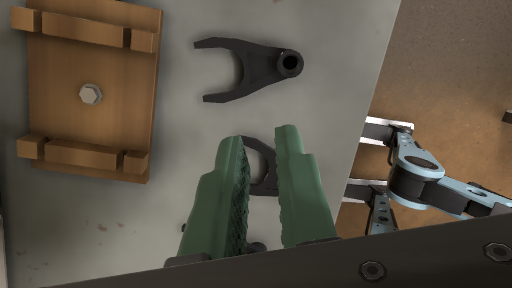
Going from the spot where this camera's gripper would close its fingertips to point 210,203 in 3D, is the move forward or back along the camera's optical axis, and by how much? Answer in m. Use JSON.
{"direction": "back", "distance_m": 0.047}

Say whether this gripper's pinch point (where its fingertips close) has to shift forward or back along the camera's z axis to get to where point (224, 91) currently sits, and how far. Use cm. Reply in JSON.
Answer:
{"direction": "forward", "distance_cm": 6.9}

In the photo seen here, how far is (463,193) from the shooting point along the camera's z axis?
598 millimetres

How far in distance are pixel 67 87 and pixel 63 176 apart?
0.070 metres

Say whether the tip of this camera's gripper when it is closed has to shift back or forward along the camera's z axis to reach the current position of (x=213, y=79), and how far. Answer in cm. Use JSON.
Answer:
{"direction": "forward", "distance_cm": 6.6}

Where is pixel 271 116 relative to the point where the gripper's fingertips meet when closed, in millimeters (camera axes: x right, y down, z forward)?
(8, -22, 76)

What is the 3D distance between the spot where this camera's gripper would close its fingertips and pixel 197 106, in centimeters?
8.9

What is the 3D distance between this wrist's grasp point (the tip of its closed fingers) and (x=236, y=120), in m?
0.080

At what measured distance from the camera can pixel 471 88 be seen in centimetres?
106.9

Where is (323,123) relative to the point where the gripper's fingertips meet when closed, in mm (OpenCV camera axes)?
(46, -17, 79)

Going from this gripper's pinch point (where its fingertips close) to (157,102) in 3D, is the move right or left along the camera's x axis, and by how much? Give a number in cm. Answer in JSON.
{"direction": "left", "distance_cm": 7.1}

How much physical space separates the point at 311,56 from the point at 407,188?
20.99 inches

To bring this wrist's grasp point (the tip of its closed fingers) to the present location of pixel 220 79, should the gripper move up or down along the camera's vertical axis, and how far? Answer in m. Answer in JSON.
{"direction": "up", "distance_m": 0.046}

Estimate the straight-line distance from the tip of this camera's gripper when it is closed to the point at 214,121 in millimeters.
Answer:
84

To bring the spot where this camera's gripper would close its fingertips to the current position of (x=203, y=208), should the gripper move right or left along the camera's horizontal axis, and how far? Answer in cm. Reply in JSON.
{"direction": "left", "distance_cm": 2.0}

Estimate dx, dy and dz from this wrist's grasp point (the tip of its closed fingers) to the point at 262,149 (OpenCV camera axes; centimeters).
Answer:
(0.2, 0.2, 7.5)

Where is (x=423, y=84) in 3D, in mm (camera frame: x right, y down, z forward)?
(554, -197, 1058)

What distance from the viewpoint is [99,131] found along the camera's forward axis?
0.219 meters

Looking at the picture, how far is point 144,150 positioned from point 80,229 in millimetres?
90

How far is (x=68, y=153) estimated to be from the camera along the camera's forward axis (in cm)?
20.8
